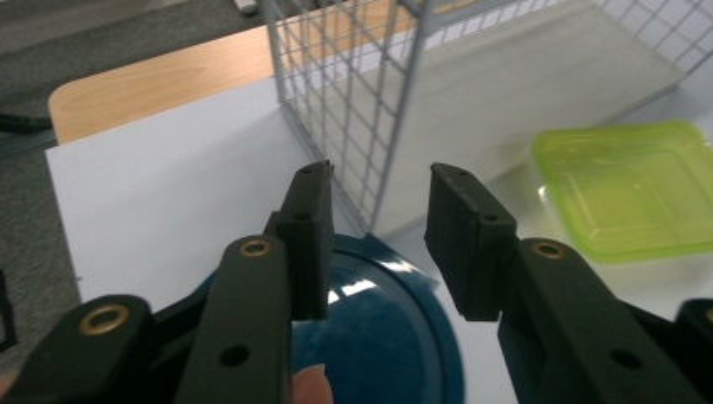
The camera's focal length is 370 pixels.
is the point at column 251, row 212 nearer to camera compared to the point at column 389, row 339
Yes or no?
No.
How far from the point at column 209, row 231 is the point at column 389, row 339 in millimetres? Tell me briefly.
162 millimetres or so.
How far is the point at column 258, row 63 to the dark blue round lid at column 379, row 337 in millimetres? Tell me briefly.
I get 319 millimetres.
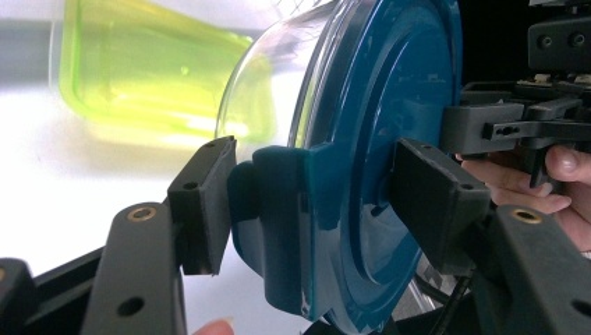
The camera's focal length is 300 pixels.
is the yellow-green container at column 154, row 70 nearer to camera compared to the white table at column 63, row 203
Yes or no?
No.
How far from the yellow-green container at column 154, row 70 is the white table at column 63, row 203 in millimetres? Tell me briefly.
128 millimetres or so.
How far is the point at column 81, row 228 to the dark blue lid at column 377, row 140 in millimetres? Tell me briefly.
I get 192 millimetres.
